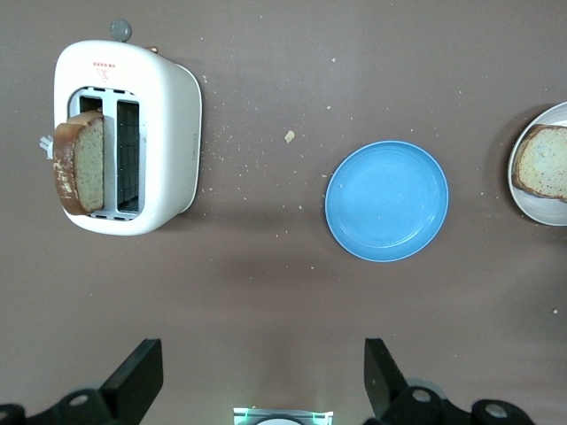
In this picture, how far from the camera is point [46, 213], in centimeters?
Roughly 57.4 cm from the viewpoint.
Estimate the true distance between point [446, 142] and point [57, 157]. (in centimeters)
Just about 53.0 cm.
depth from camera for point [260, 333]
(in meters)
About 0.631 m.
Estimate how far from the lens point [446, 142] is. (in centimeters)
54.8 cm.
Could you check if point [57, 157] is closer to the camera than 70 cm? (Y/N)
Y
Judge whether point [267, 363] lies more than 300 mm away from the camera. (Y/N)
Y
